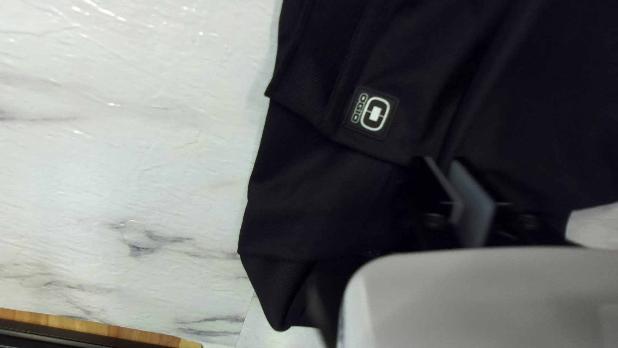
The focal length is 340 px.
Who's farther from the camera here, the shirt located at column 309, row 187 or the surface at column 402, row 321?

the shirt located at column 309, row 187

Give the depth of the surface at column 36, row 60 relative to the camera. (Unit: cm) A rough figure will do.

approximately 17 centimetres

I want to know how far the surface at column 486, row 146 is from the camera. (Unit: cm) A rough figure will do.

approximately 17 centimetres

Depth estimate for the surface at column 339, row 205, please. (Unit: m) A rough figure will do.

approximately 0.17 metres

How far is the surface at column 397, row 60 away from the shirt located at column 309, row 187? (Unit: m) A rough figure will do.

approximately 0.08 metres

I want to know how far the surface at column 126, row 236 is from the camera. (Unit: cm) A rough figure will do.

approximately 21 centimetres

